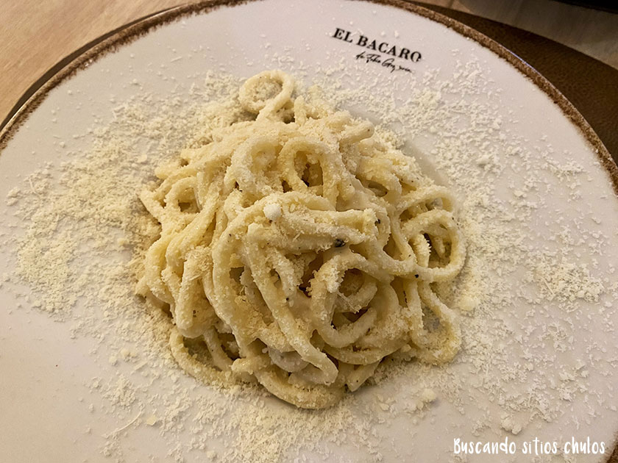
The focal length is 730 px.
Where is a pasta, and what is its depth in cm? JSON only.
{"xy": [299, 250], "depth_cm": 29.1}
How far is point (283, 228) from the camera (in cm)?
28.4
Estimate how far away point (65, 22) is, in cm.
42.4
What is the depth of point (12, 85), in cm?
39.5
